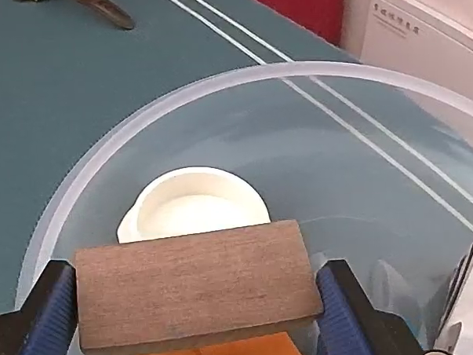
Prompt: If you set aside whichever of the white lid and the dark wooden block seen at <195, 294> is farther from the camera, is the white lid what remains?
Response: no

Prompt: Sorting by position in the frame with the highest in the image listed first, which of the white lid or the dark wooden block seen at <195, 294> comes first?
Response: the white lid

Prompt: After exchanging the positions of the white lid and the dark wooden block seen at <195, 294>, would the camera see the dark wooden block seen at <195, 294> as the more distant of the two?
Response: yes

